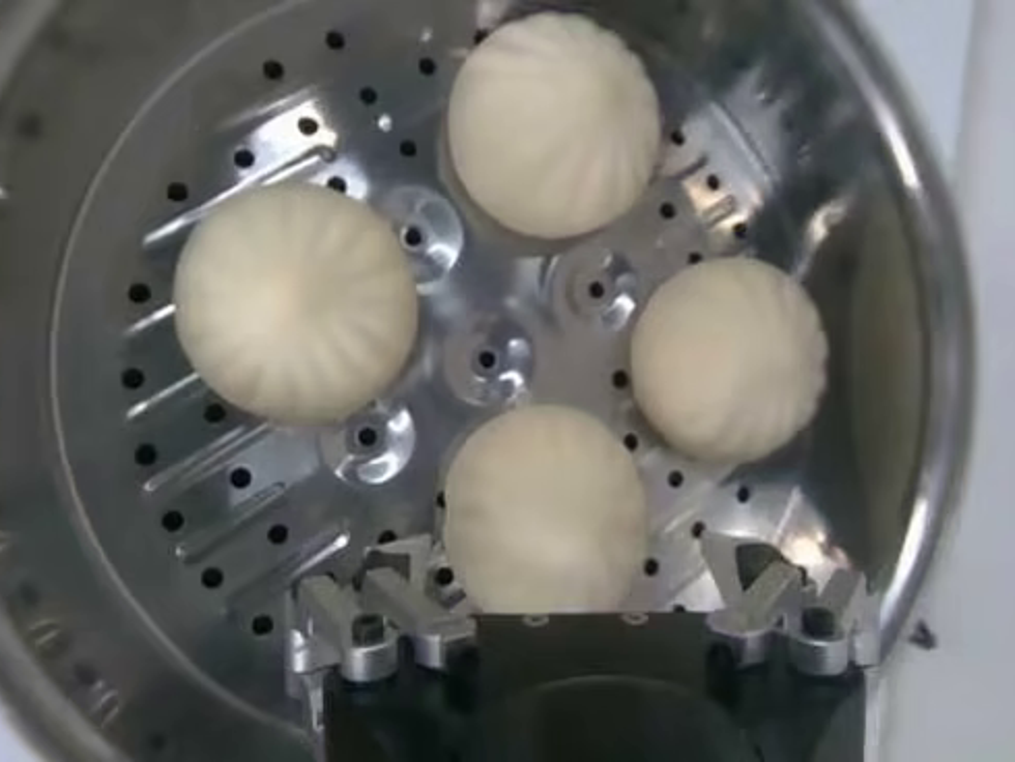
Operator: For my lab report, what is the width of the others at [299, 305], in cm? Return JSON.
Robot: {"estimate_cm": 7}
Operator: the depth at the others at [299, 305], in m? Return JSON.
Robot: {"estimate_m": 0.20}
